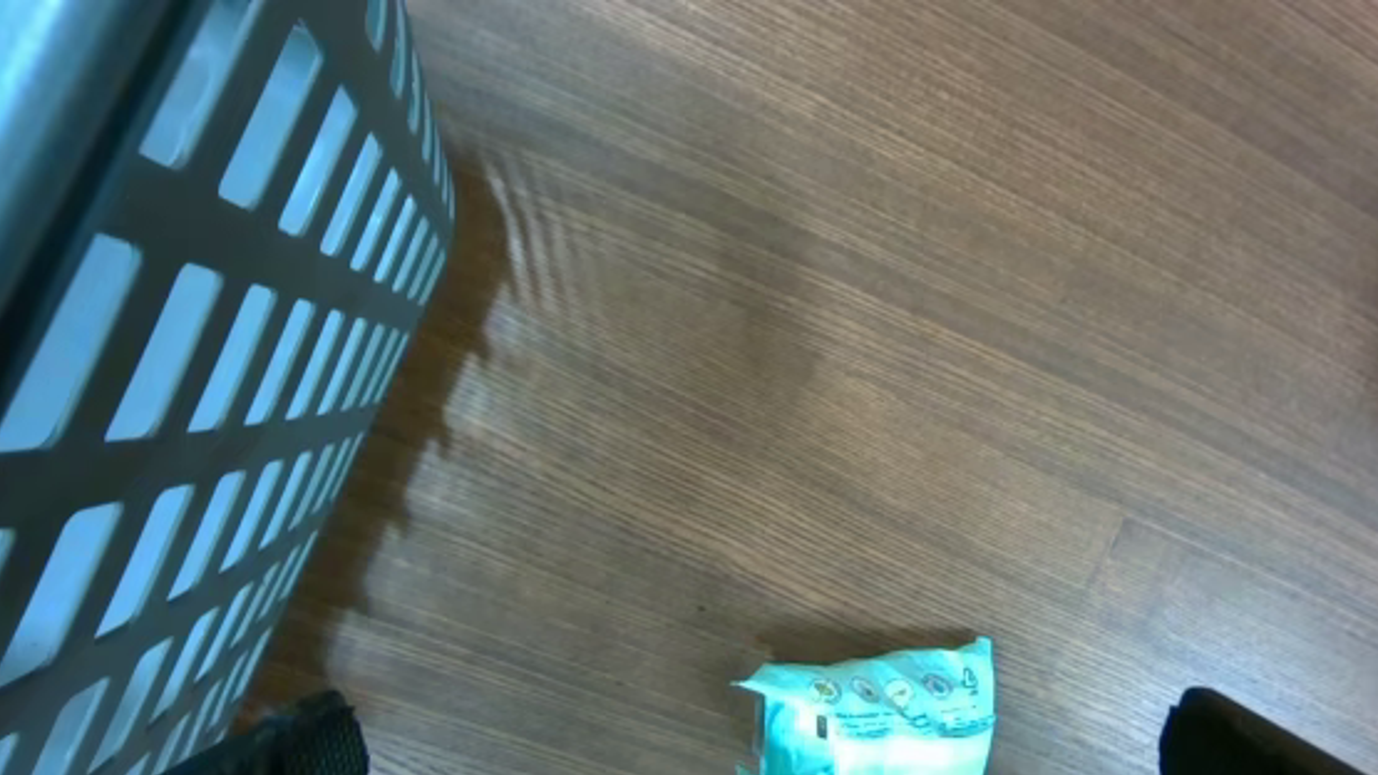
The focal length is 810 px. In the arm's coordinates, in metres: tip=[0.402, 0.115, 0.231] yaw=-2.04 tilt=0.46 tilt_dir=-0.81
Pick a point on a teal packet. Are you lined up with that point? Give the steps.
Teal packet: pixel (872, 736)
Spot straight below the gripper: (670, 516)
Gap right in the image ≈ 0.078 m
Gap up in the image ≈ -0.083 m
Image right, in the arm's axes = (cos(yaw), sin(yaw)) = (cos(-2.04), sin(-2.04)) = (-0.452, -0.892)
Image up, in the arm's axes = (-sin(yaw), cos(yaw)) = (0.892, -0.452)
Move = gap right · image right + gap up · image up = 0.078 · (-0.452, -0.892) + (-0.083) · (0.892, -0.452) = (-0.109, -0.032) m
Goal = tip + move = (0.402, 0.115) + (-0.109, -0.032) = (0.293, 0.083) m
Length of the move = √((-0.109)² + (-0.032)²) = 0.114 m
Lined up (within 0.02 m)? 0.114 ≥ 0.02, so no
